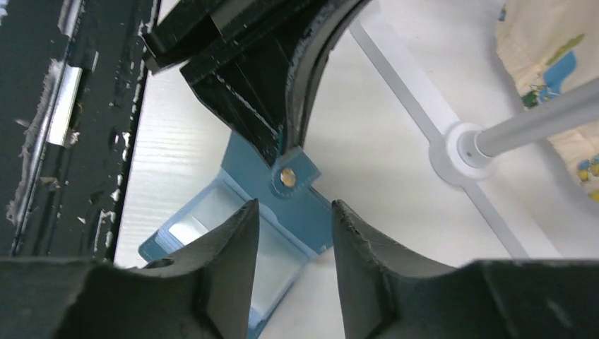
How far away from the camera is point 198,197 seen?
0.23 meters

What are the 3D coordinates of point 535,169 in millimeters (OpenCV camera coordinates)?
(252, -2, 321)

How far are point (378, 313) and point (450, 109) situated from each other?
282mm

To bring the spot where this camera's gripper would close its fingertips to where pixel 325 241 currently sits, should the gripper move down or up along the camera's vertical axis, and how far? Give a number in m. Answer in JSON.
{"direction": "down", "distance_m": 0.030}

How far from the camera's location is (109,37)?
0.882 ft

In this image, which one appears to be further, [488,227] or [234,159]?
[488,227]

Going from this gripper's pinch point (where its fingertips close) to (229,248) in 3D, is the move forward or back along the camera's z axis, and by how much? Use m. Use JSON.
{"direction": "back", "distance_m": 0.063}

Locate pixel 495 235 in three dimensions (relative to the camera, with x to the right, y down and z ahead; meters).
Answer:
(0.191, 0.063, 0.292)

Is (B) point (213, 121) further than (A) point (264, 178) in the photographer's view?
Yes

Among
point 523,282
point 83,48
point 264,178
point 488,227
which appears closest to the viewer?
point 523,282

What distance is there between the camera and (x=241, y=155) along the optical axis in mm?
201

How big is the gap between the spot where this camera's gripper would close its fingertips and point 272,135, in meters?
0.04

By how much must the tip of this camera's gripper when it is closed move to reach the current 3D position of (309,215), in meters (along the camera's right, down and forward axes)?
(0.009, 0.013, 0.051)

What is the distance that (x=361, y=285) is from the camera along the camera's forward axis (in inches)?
2.96

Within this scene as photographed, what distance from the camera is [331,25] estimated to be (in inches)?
4.73

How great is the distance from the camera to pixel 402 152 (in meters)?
0.30

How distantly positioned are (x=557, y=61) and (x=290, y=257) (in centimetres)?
29.4

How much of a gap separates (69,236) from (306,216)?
0.18 m

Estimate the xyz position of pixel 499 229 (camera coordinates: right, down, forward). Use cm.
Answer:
(19.0, 5.5, 28.5)

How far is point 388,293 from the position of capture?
53 millimetres

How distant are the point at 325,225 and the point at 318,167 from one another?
0.09 m

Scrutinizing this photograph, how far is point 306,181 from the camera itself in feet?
0.53

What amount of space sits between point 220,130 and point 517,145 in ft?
0.79

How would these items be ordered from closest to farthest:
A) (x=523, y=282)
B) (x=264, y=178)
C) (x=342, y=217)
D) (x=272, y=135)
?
1. (x=523, y=282)
2. (x=342, y=217)
3. (x=272, y=135)
4. (x=264, y=178)

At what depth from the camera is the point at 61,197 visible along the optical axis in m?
0.23

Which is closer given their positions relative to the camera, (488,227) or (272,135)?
(272,135)

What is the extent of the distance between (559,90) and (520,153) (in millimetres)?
73
